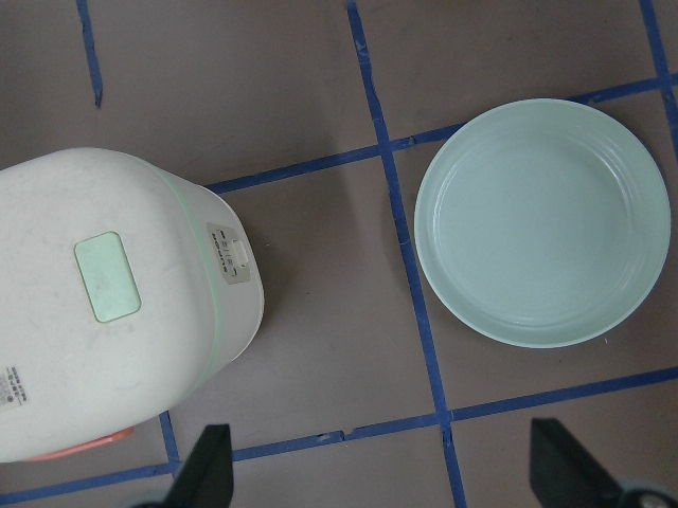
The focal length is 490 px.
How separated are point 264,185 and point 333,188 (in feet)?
0.205

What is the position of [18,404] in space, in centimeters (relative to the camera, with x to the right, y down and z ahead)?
(-17.6, 8.3, 26.2)

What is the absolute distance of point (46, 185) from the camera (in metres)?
0.262

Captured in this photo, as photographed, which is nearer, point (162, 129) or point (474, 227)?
point (474, 227)

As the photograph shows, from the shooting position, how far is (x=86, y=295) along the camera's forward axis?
10.18 inches

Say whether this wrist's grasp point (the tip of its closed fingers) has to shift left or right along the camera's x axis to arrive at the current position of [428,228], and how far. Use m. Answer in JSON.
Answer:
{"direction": "right", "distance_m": 0.059}

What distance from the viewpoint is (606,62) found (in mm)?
414

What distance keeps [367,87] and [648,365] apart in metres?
0.339

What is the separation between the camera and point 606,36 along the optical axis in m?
0.413

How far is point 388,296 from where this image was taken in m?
0.431

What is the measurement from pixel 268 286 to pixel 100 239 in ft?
0.640

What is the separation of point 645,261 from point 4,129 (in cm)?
58.5

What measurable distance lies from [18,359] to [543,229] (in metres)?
0.382

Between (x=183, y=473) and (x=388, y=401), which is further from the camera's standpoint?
(x=388, y=401)

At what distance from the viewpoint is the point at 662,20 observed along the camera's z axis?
0.409m

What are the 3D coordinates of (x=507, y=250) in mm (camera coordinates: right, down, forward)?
(138, 0, 414)

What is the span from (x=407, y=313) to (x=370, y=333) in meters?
0.037

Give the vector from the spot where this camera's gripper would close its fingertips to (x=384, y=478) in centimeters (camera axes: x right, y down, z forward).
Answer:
(2.3, 14.1, 27.2)

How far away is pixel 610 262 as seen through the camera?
15.96 inches

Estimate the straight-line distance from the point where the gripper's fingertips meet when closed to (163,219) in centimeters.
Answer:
17.2

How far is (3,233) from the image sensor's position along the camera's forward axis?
0.860ft

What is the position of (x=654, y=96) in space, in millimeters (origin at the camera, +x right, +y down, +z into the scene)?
(260, -130, 410)

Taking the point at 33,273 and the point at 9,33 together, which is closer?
the point at 33,273

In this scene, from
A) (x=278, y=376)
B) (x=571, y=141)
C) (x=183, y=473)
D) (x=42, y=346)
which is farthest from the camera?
(x=278, y=376)

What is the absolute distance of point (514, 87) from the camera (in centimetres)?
42.1

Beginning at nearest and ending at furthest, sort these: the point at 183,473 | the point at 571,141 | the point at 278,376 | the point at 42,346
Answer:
the point at 183,473, the point at 42,346, the point at 571,141, the point at 278,376

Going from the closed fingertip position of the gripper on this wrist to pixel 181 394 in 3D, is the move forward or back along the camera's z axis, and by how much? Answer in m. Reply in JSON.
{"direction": "forward", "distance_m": 0.118}
